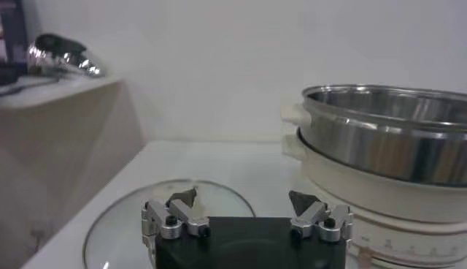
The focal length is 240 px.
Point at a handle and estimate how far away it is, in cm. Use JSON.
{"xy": [294, 114], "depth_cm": 37.7}
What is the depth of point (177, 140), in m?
0.775
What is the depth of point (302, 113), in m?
0.372
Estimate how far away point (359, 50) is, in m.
0.663
